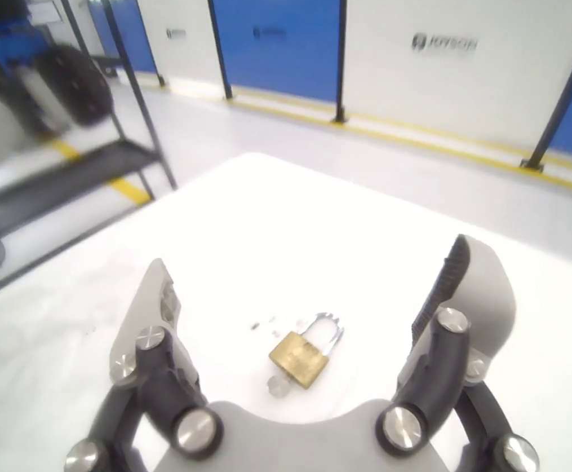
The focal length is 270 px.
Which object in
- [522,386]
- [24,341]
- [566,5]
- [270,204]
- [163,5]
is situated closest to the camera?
[522,386]

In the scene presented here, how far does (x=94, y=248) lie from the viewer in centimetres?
39.5

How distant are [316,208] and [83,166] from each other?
1.13 m

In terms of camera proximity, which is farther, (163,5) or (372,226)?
(163,5)

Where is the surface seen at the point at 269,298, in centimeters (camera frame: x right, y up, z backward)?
(-2.0, -7.0, -30.7)

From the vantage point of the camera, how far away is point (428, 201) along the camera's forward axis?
142.3cm

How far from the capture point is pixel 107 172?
107.0 centimetres

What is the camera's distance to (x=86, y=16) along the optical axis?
310.2cm

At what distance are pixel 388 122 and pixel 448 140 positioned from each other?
500 mm

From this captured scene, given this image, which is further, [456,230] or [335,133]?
[335,133]

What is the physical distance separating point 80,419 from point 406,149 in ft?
6.75

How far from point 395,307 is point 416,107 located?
2.12 m

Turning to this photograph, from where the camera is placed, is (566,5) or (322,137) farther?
(322,137)

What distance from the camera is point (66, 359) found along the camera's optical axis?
274 millimetres

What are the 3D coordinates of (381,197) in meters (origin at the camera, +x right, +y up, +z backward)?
(0.152, 0.062, -0.431)

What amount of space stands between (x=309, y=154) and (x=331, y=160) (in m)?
0.20

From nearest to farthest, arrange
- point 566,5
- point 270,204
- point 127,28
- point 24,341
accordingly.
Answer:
1. point 24,341
2. point 270,204
3. point 566,5
4. point 127,28

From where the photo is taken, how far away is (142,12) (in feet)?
10.63

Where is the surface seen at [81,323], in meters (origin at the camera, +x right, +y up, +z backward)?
(-0.226, -0.097, -0.303)

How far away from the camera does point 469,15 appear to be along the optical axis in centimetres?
144.3

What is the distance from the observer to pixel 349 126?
2.23m

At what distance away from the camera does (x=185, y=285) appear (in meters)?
0.33

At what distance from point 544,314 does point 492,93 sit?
192.1 cm
